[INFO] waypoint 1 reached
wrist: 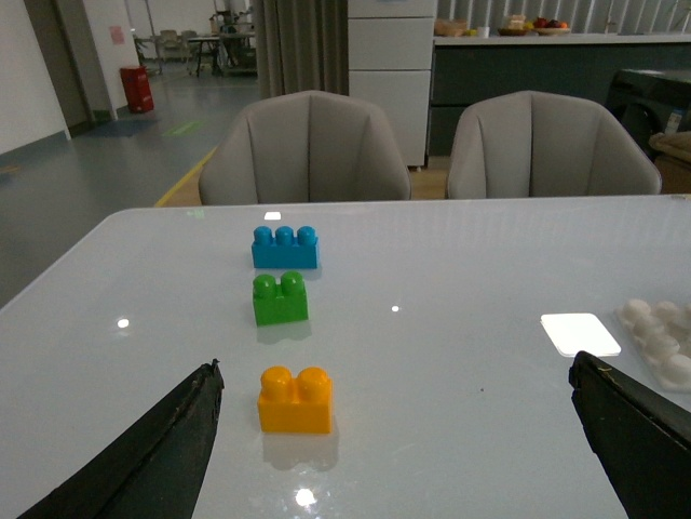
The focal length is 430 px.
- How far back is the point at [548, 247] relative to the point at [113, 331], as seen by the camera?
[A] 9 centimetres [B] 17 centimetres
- [B]
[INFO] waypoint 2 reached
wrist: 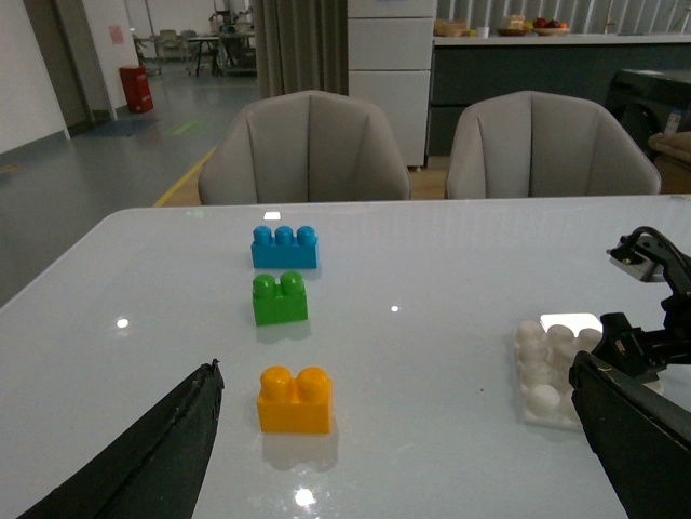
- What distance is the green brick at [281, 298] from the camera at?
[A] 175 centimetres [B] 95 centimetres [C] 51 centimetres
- [C]
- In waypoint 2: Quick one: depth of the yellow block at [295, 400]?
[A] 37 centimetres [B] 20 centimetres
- [A]
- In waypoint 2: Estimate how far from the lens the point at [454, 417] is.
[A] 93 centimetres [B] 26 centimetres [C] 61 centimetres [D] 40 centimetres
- [D]
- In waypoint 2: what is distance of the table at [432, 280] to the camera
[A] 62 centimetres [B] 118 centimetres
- [A]
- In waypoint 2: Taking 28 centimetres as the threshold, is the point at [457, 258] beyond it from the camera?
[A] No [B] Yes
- [B]
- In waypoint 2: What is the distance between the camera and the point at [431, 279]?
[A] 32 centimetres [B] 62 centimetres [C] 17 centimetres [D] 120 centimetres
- [B]
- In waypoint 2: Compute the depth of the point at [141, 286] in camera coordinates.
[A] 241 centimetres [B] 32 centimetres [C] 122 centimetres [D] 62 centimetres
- [D]
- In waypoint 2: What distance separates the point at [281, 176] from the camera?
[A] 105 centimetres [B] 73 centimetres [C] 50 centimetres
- [A]
